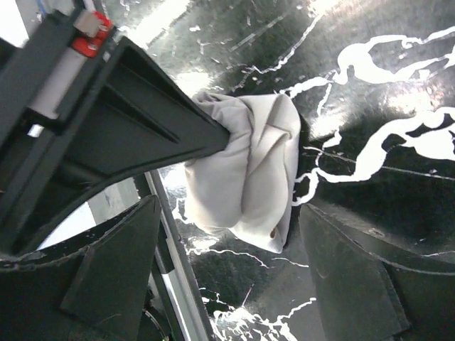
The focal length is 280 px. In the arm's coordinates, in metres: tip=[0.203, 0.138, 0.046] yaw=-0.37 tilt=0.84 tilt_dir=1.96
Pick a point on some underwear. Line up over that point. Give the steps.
Underwear: pixel (249, 167)
Going straight down, the gripper lands at: (260, 191)
Offset right in the image ≈ -0.010 m
Offset up in the image ≈ 0.013 m
Image right, in the arm's axes = (cos(yaw), sin(yaw)) = (cos(-0.37), sin(-0.37)) = (0.932, -0.362)
Image up, in the arm's axes = (-sin(yaw), cos(yaw)) = (0.362, 0.932)
Move = offset right × image right + offset up × image up = -0.010 × (0.932, -0.362) + 0.013 × (0.362, 0.932) = (-0.005, 0.016) m
Goal = tip + move = (0.203, 0.138) + (-0.005, 0.016) = (0.198, 0.154) m
Distance to move = √((-0.005)² + 0.016²) = 0.017 m
Lined up already (within 0.02 m)? 0.017 < 0.02, so yes
